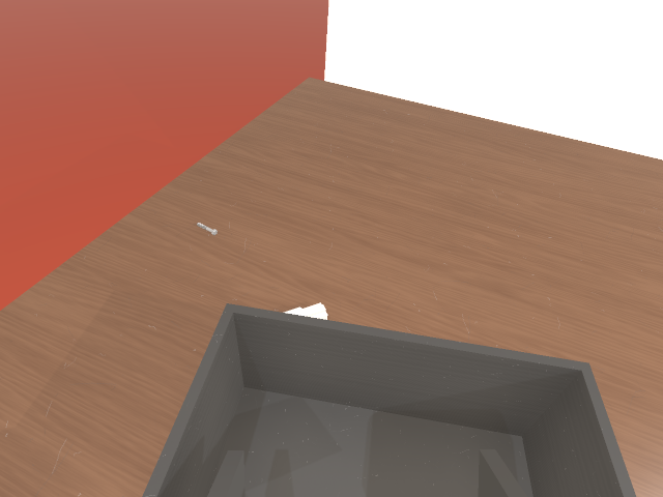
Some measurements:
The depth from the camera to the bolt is 35.2 cm.
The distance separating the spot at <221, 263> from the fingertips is 20.5 cm.
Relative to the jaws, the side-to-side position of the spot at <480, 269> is 11.0 cm to the right.
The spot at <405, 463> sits 6.7 cm from the gripper's fingertips.
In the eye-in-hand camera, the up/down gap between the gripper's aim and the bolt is 9.3 cm up.
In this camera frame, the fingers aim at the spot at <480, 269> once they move up.
